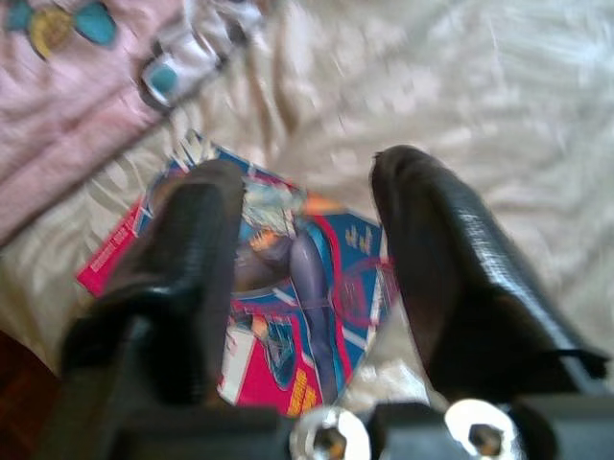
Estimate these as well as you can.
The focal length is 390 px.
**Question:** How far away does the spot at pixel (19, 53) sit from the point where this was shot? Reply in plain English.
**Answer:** I'd estimate 37.6 cm.

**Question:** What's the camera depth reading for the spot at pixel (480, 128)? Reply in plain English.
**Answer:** The spot at pixel (480, 128) sits about 30.4 cm away.

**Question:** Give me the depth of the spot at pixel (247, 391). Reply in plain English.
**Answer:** The depth is 22.6 cm.

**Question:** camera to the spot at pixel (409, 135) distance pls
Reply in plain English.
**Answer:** Maybe 30.8 cm.

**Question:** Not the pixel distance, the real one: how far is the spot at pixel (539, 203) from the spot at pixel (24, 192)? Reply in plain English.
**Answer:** The distance is about 40.0 cm.

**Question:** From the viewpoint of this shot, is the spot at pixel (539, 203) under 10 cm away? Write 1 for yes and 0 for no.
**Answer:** 0

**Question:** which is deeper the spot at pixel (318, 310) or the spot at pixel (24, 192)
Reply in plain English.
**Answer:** I'd go with the spot at pixel (24, 192).

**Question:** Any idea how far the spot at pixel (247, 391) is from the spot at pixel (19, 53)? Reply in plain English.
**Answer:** Somewhere around 39.3 cm.

